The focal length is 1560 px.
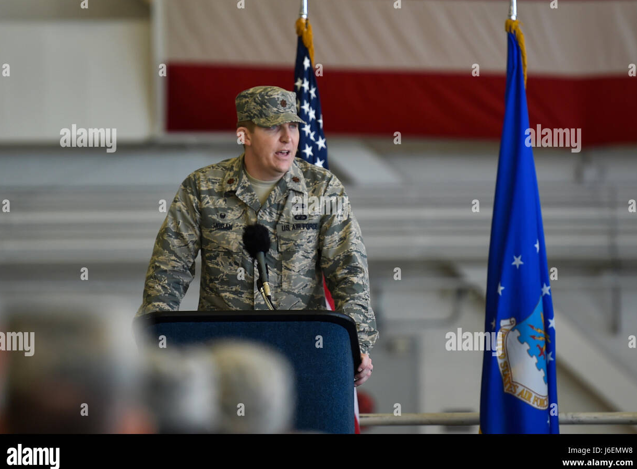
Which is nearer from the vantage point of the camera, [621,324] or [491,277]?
[491,277]

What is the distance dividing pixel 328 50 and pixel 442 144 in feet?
3.98

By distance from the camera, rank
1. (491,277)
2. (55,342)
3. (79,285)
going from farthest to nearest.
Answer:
(79,285) > (491,277) > (55,342)

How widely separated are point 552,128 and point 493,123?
0.37m

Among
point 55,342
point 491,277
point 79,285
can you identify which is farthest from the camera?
point 79,285

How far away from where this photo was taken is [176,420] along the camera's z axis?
1186mm

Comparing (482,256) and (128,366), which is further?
(482,256)

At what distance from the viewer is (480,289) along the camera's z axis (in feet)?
33.8

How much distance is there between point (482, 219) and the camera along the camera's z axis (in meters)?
10.3

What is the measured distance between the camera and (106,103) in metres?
10.2

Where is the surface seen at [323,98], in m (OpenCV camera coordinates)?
(0.03, -0.85, 9.83)

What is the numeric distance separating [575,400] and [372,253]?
1.64 meters

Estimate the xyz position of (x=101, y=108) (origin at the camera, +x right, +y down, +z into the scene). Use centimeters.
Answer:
(-142, -82, 1019)

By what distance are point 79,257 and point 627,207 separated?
11.8ft

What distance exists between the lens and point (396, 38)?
9.86m

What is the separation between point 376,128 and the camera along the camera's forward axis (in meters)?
9.94

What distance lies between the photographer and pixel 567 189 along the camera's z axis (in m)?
10.2

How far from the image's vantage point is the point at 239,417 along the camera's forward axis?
1.40m

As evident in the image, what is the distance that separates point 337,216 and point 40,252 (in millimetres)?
6353

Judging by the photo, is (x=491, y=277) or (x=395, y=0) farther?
(x=395, y=0)

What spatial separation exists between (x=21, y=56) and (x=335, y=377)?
802cm

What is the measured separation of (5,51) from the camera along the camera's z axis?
1033 centimetres

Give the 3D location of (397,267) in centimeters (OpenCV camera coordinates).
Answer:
(53, 22, 1049)
